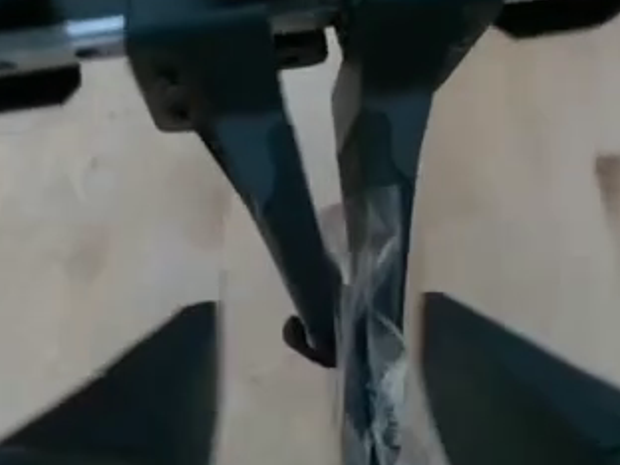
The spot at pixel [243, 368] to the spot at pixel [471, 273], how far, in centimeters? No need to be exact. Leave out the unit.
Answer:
9
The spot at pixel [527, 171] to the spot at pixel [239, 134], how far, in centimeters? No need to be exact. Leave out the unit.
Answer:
16
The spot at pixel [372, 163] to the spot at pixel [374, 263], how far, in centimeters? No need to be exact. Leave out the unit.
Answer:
2
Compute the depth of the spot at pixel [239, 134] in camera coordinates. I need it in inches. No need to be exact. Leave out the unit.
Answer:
5
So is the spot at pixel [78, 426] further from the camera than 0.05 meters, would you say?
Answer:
yes
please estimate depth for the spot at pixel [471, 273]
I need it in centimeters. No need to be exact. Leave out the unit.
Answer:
23
